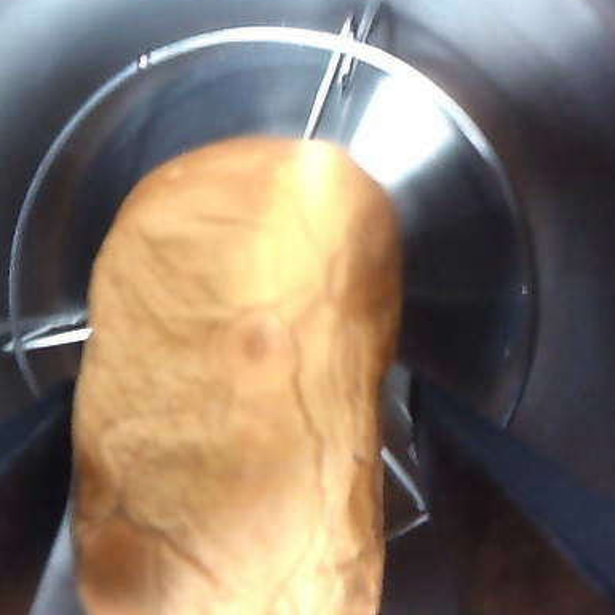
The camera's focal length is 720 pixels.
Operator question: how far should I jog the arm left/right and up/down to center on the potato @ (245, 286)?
left by 0.0 cm, up by 3.0 cm
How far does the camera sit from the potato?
9.6 cm
